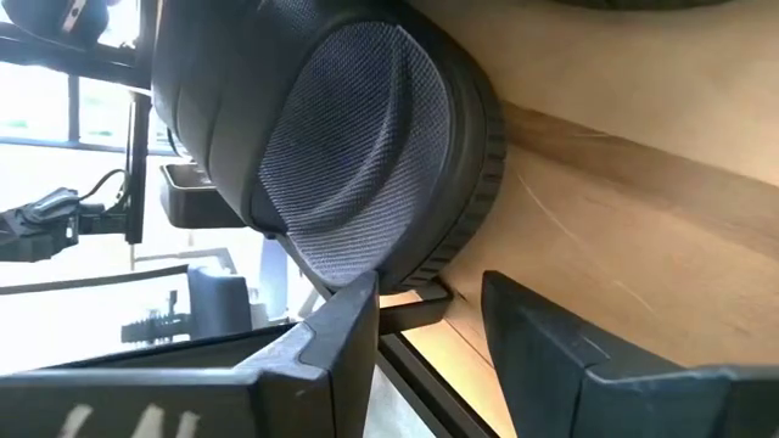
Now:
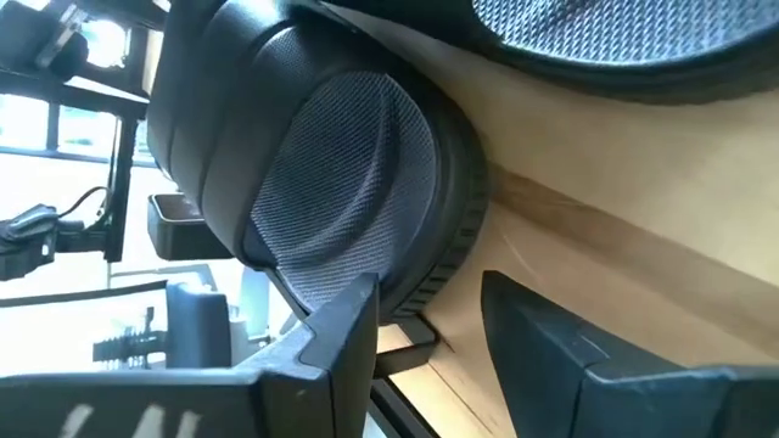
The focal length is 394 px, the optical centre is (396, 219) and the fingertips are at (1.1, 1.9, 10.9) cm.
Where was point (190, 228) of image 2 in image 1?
[201, 195]
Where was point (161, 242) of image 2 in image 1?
[173, 210]
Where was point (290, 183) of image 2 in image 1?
[297, 144]
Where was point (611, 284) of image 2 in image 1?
[639, 219]
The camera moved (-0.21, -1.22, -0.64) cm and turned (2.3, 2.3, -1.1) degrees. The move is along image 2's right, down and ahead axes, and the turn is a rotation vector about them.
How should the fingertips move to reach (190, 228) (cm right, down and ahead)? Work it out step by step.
Match in image 1: (201, 195)
Lens distortion: small
Corrected for the turn = (201, 195) rotated by (-2.3, -2.3, 1.1) degrees = (182, 207)
Shift in y = 207 - 228 = -21 px
Pixels from centre = 207 - 219 = -12 px
Depth = (focal length · move down - pixels from centre · move ahead) / shift = (394 · (-1.22) - (-12) · (-0.64)) / (-21) = (-480.68 - 7.68) / (-21) = -488.36 / (-21) = 23.3 cm
Right of the camera = (x - centre x) · depth / focal length = (190 - 396) · 23.3 / 394 = -12.2 cm
Down from the camera = (y - centre y) · depth / focal length = (228 - 219) · 23.3 / 394 = 0.5 cm
From the fingertips = (right, down, depth) - fingertips = (-12.2, 0.5, 23.3) - (1.1, 1.9, 10.9) = (-13.3, -1.4, 12.4) cm
Between the fingers? no
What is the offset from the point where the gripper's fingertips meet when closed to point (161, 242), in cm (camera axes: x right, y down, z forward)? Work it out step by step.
Match in image 1: (173, 210)
Lens distortion: small
Corrected for the turn = (173, 210) rotated by (-2.3, -2.3, 1.1) degrees = (152, 221)
Shift in y = 221 - 242 = -21 px
Pixels from centre = 221 - 219 = 2 px
Depth = (focal length · move down - pixels from centre · move ahead) / shift = (394 · (-1.22) - 2 · (-0.64)) / (-21) = (-480.68 - (-1.28)) / (-21) = -479.4 / (-21) = 22.8 cm
Right of the camera = (x - centre x) · depth / focal length = (161 - 396) · 22.8 / 394 = -13.6 cm
Down from the camera = (y - centre y) · depth / focal length = (242 - 219) · 22.8 / 394 = 1.3 cm
From the fingertips = (right, down, depth) - fingertips = (-13.6, 1.3, 22.8) - (1.1, 1.9, 10.9) = (-14.7, -0.6, 11.9) cm
Between the fingers? no
